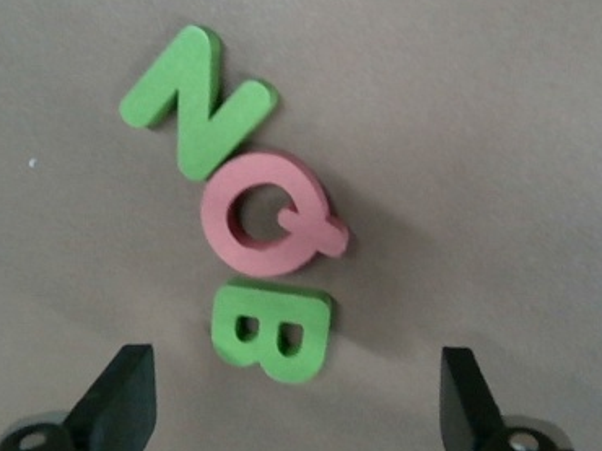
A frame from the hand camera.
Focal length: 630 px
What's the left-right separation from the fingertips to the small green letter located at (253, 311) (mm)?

I'd say 12 millimetres left.

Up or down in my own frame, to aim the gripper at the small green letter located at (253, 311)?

Move up.

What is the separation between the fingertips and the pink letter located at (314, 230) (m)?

That's about 0.04 metres.

